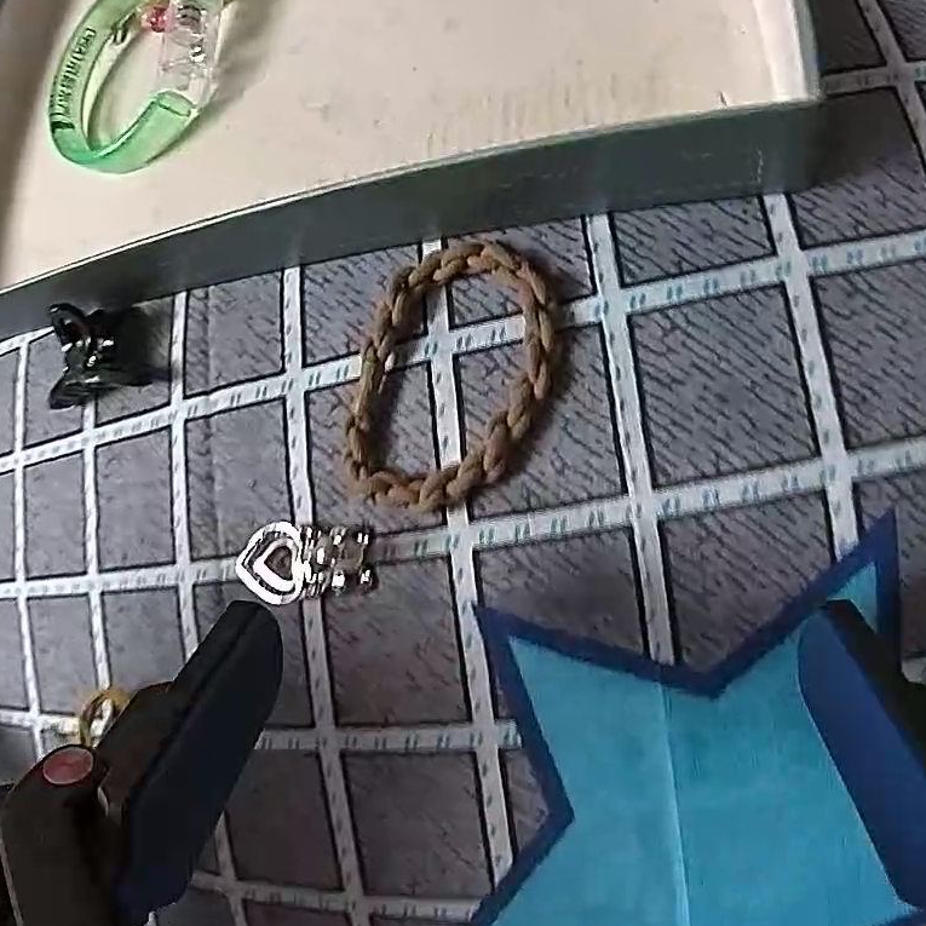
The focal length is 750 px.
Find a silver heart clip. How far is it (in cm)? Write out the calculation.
Location: (303, 561)
Opposite edges: (298, 523), (312, 597)
Apparent size = √((312 − 298)² + (597 − 523)²) = 75 px
Actual size ≈ 1.8 cm
Distance = focal length × actual size / apparent size = 750 × 1.8 / 75 = 18.0 cm
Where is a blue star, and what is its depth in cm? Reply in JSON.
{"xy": [700, 835], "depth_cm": 13.3}
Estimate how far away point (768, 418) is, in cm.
14.4
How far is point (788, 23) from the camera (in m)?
0.133
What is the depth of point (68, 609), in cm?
18.8
